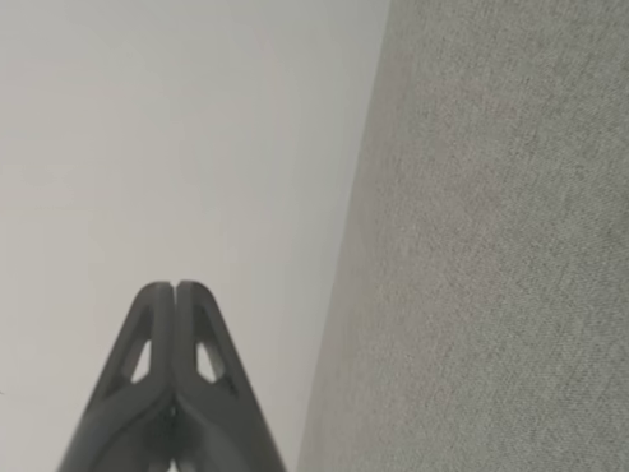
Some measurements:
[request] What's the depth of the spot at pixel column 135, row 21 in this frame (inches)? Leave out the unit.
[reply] 20.1
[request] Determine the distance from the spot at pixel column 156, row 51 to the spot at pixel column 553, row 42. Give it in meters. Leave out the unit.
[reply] 0.384
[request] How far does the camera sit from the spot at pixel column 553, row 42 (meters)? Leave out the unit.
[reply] 0.219
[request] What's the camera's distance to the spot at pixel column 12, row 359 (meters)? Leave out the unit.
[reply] 0.638
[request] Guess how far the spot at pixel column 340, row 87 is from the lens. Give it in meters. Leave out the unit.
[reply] 0.591
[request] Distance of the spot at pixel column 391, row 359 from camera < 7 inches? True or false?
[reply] false
